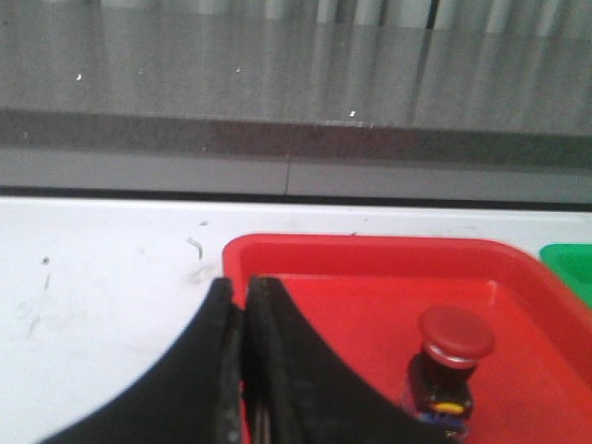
the red button measured width:
1.4 inches
the red button depth from viewpoint:
10.7 inches
